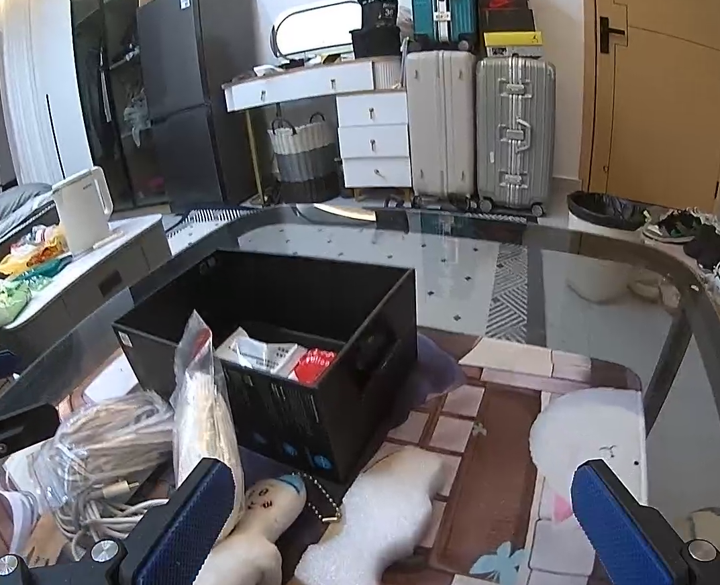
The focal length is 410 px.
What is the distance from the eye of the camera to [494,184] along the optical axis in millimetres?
1762

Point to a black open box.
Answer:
(317, 355)

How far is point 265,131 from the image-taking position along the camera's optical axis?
2.30 m

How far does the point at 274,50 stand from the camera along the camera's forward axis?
6.955 ft

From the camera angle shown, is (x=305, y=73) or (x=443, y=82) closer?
(x=443, y=82)

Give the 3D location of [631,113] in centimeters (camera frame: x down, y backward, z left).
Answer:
(-104.0, -172.4, -141.3)

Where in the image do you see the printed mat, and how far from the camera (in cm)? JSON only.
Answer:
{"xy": [519, 489], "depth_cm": 18.9}

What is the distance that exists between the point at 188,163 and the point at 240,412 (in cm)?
240.4

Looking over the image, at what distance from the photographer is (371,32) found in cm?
164.3

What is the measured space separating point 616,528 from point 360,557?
11.6 cm

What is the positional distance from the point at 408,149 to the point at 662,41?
1.56 m

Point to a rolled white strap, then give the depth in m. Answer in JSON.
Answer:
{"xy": [203, 415], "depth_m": 0.169}

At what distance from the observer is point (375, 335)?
0.22 metres

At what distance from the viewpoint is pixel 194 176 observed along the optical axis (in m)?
2.27

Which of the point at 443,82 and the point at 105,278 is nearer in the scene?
the point at 105,278

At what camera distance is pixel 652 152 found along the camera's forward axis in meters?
1.78

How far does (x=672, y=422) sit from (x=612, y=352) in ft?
0.28

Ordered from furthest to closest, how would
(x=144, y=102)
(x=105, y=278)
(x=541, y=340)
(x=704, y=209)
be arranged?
1. (x=144, y=102)
2. (x=704, y=209)
3. (x=105, y=278)
4. (x=541, y=340)

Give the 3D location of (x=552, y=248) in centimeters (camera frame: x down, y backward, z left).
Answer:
(-6.2, -48.4, -24.3)

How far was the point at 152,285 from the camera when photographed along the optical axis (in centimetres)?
49.6
